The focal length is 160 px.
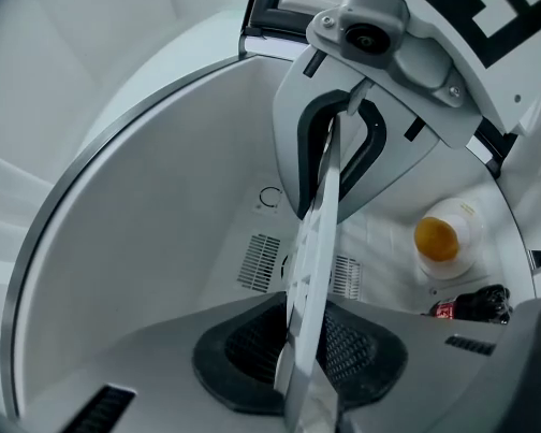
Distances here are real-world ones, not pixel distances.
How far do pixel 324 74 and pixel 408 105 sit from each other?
0.147ft

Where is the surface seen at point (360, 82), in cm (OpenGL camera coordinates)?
(4.1, 6.6, -5.7)

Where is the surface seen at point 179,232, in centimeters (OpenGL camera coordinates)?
(-8.6, -1.5, -14.8)

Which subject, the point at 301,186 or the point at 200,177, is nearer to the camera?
the point at 301,186

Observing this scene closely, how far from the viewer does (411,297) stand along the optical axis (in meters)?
0.223

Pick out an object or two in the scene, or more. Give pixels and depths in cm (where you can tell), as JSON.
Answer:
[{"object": "shelf", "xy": [315, 247]}, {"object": "orange-capped bottle", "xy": [439, 241], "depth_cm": 17.8}]

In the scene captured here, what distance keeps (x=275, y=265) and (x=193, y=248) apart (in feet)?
0.410

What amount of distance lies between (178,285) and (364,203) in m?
0.193

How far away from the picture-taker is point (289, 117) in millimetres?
84

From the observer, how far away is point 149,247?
0.369ft

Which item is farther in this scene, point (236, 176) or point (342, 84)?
point (236, 176)

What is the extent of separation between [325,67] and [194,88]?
0.315 ft

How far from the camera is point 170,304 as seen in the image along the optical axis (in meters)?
0.163

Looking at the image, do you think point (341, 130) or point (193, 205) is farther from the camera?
point (341, 130)

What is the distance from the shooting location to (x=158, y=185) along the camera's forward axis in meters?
0.106

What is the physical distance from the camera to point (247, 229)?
27.8cm

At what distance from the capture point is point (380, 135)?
68 millimetres

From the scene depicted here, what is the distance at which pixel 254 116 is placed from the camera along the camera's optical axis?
0.220 m
